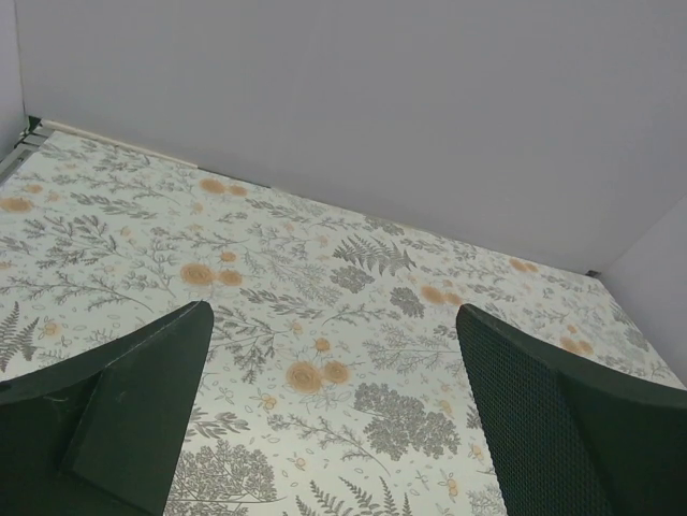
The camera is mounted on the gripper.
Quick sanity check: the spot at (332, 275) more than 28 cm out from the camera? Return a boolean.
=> true
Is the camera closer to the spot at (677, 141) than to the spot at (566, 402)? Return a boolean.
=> false
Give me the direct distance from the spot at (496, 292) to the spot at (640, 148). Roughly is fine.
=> approx. 40 cm
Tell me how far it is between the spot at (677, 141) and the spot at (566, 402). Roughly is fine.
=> approx. 96 cm
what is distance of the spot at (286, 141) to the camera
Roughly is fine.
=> approx. 70 cm
